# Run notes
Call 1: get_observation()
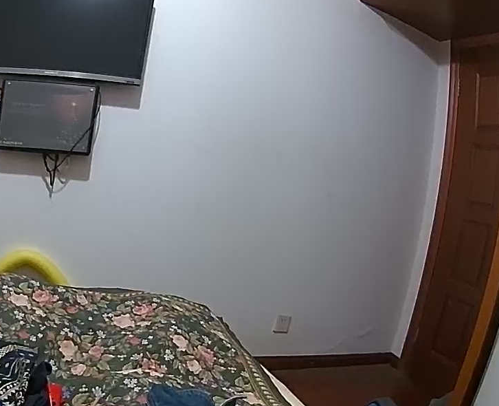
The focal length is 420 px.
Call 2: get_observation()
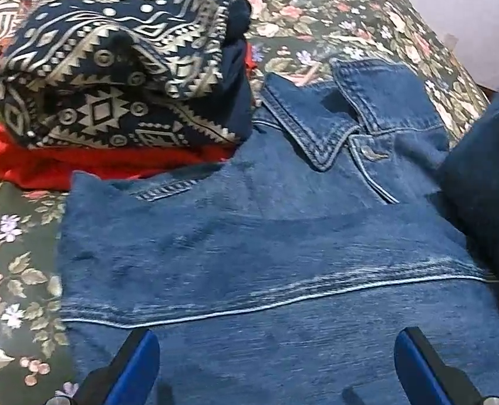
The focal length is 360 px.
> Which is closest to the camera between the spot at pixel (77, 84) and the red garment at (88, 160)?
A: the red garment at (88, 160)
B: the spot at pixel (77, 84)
B
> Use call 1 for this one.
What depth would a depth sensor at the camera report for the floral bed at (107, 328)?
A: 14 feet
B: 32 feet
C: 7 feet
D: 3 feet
D
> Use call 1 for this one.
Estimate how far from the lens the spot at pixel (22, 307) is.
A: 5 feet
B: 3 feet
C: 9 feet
B
